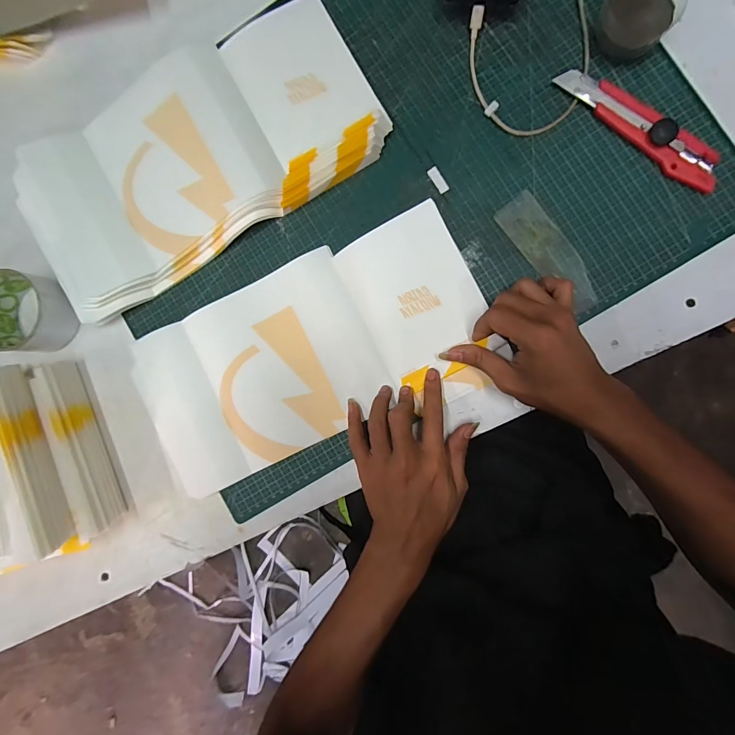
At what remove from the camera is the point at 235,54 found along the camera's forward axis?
1.179ft

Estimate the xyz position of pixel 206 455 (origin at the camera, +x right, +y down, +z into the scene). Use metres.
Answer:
(-0.167, 0.089, 0.390)

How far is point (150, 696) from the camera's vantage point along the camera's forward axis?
4.080 ft

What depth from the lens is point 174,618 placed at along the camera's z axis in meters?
1.173

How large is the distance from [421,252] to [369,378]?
0.439 ft

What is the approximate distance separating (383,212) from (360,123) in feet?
0.269

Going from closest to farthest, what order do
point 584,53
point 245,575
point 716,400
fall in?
point 584,53
point 716,400
point 245,575

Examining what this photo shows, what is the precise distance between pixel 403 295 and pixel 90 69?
0.441 meters

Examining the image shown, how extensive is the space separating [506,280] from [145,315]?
378mm

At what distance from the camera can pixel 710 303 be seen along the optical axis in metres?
0.328

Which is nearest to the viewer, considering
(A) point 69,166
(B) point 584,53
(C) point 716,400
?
(B) point 584,53

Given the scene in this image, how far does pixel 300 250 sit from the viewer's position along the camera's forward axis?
14.70 inches

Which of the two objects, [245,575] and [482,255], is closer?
[482,255]

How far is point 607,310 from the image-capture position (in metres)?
0.342

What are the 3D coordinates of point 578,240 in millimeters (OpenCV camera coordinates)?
(202, -123, 340)

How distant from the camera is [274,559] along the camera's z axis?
3.623ft

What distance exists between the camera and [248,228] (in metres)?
0.374

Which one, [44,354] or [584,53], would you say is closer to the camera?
[584,53]

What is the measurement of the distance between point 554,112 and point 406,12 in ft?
0.609

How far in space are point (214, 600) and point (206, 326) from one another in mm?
1087

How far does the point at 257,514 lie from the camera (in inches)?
15.52

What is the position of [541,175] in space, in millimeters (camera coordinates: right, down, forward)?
(170, -188, 343)

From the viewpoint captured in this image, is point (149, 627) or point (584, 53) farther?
point (149, 627)
